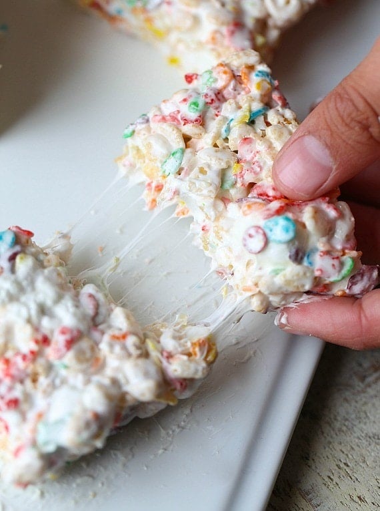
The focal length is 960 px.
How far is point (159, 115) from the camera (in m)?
0.30
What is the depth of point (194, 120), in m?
0.29
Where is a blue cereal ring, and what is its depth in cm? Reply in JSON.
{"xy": [280, 229], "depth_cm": 26.2}
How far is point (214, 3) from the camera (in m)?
0.33
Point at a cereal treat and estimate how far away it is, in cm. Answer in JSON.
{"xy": [241, 188], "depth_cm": 28.2}
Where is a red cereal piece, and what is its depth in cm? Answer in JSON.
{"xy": [63, 342], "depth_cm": 25.2}
